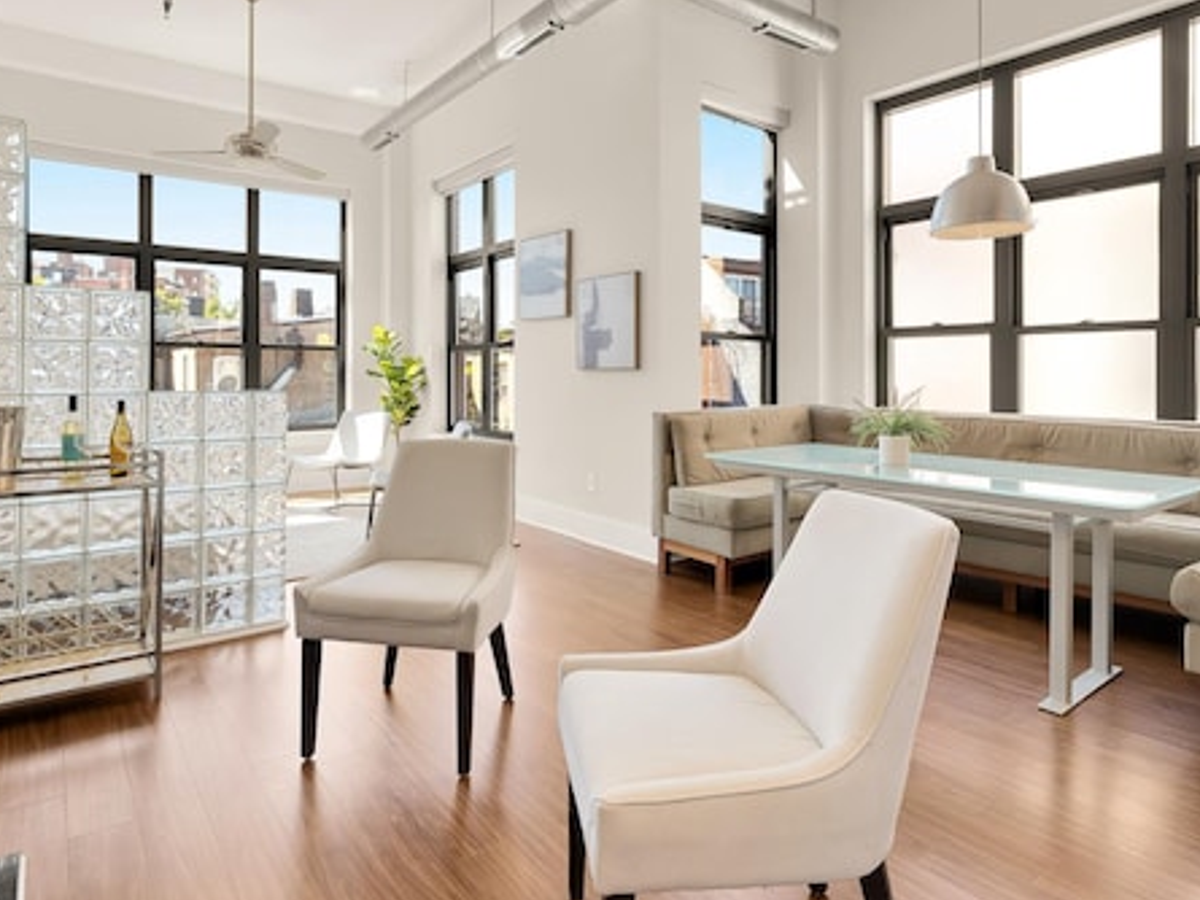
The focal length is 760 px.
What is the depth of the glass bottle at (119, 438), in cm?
267.4
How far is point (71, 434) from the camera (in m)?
2.674
